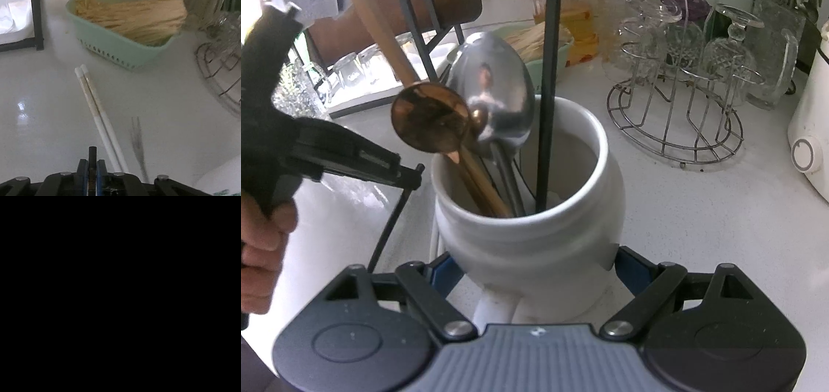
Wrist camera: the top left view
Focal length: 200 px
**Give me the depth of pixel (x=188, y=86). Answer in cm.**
28.7

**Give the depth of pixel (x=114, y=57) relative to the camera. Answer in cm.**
25.3

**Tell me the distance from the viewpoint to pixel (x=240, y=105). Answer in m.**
0.289

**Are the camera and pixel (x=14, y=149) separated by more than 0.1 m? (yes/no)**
yes

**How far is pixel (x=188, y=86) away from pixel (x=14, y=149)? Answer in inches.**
9.6

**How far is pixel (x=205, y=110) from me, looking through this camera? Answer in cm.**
26.9

